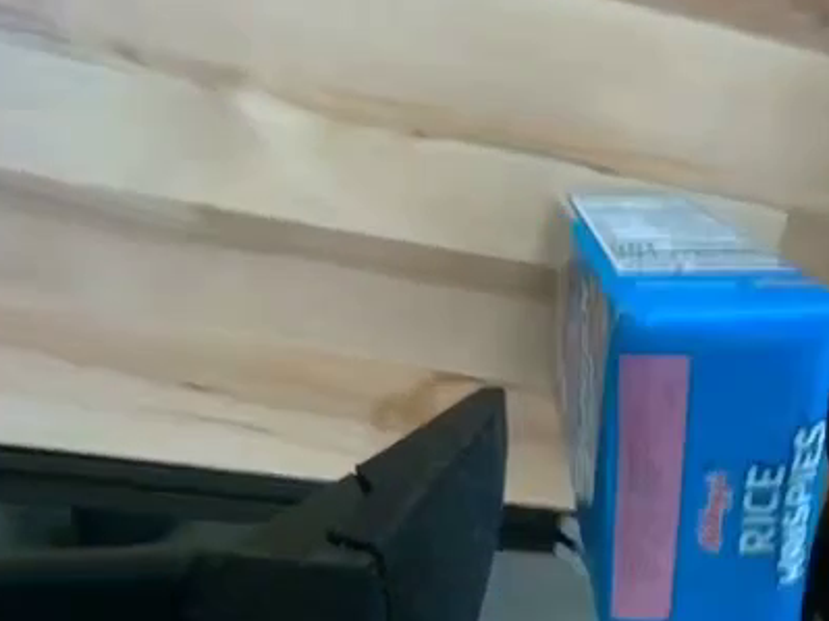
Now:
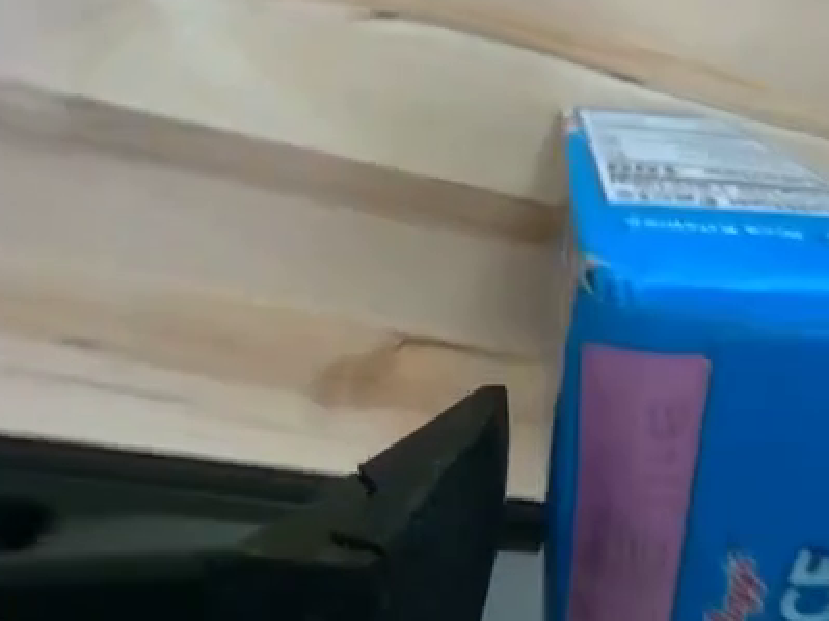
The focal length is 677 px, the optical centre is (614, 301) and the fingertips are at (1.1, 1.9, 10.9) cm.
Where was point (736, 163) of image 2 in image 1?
[692, 234]
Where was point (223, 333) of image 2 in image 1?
[303, 375]
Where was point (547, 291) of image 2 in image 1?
[548, 334]
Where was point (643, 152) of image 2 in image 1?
[628, 232]
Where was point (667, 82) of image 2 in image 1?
[636, 170]
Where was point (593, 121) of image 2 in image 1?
[585, 208]
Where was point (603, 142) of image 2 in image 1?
[599, 226]
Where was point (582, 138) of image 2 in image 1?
[582, 222]
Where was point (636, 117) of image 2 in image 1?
[616, 202]
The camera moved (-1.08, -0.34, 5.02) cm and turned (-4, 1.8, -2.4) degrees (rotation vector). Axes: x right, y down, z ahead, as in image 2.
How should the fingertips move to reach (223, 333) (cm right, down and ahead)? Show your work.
Same point in image 1: (303, 375)
Lens distortion: small
With the camera's turn undone = (303, 375) rotated by (4, -1.8, 2.4) degrees = (276, 315)
Parallax in x = 276 − 223 = 53 px
Pixels from centre = 276 − 614 = -338 px
Depth = (focal length × move right − pixels from centre × move ahead) / parallax = (677 × (-1.08) − (-338) × 5.02) / 53 = (-731.16 − (-1696.76)) / 53 = 965.6 / 53 = 18.2 cm
Right of the camera = (x − centre x) × depth / focal length = (223 − 614) × 18.2 / 677 = -10.5 cm
Down from the camera = (y − centre y) × depth / focal length = (333 − 301) × 18.2 / 677 = 0.9 cm
From the fingertips = (right, down, depth) − fingertips = (-10.5, 0.9, 18.2) − (1.1, 1.9, 10.9) = (-11.6, -1.0, 7.3) cm
Between the fingers? no
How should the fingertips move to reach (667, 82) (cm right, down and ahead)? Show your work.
Same point in image 1: (636, 170)
Lens distortion: small
With the camera's turn undone = (636, 170) rotated by (4, -1.8, 2.4) degrees = (621, 121)
Parallax in x = 621 − 667 = -46 px
Pixels from centre = 621 − 614 = 7 px
Depth = (focal length × move right − pixels from centre × move ahead) / parallax = (677 × (-1.08) − 7 × 5.02) / (-46) = (-731.16 − 35.14) / (-46) = -766.3 / (-46) = 16.7 cm
Right of the camera = (x − centre x) × depth / focal length = (667 − 614) × 16.7 / 677 = 1.3 cm
Down from the camera = (y − centre y) × depth / focal length = (82 − 301) × 16.7 / 677 = -5.4 cm
From the fingertips = (right, down, depth) − fingertips = (1.3, -5.4, 16.7) − (1.1, 1.9, 10.9) = (0.2, -7.3, 5.8) cm
Between the fingers? no
